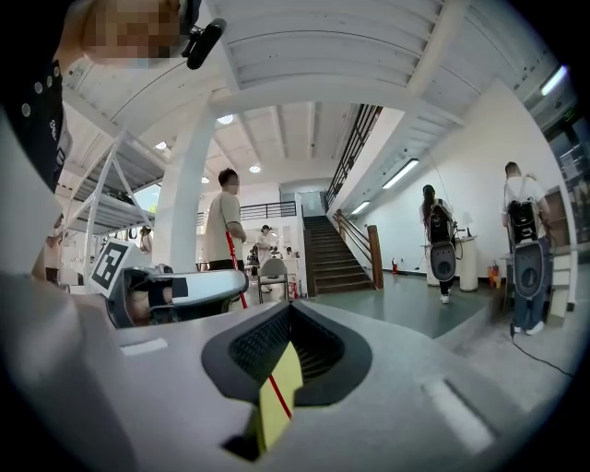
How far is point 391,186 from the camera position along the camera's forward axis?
10.767 ft

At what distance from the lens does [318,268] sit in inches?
122.26

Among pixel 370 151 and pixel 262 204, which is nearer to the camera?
pixel 370 151

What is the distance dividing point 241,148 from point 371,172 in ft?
19.863

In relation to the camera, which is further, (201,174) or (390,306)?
(390,306)

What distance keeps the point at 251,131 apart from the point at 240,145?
0.943 m

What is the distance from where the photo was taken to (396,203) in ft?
10.404

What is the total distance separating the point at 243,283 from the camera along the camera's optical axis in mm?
140

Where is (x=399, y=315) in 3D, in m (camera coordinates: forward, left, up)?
(1.218, -1.192, -0.931)

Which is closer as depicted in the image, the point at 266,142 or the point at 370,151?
the point at 370,151

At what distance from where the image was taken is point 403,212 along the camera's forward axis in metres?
2.963

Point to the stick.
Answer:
(230, 246)

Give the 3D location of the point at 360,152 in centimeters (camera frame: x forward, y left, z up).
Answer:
(244.8, -135.9, 164.1)

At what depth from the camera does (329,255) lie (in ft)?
11.413

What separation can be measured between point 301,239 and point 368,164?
1.914 meters

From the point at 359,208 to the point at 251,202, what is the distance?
17.185ft

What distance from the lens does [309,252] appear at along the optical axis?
2584mm

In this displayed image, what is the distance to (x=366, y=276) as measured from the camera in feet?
8.705
